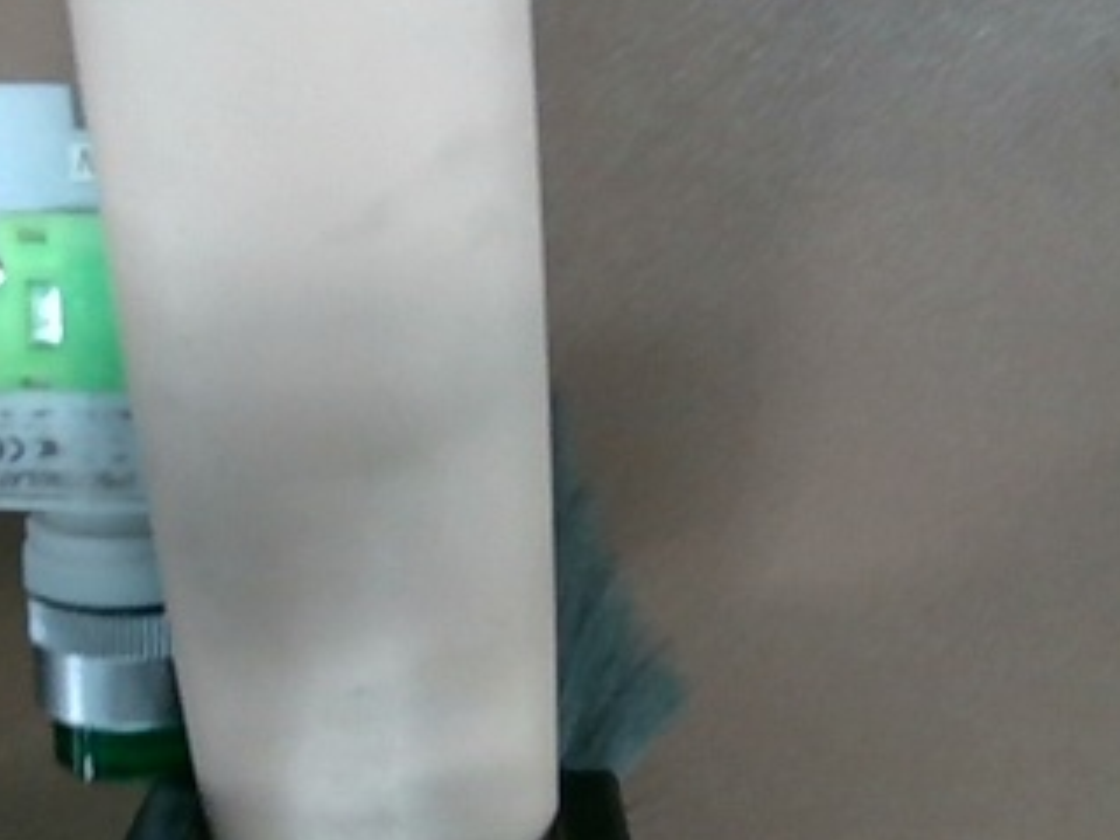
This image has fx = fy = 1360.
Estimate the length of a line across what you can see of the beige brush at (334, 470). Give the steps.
Actual span ≈ 3.9 cm
Edges: (145, 483), (551, 457)
Apparent span = √((551 - 145)² + (483 - 457)²) = 407 px
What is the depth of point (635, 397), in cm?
17.5
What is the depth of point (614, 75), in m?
0.170
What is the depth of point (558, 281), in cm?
17.4
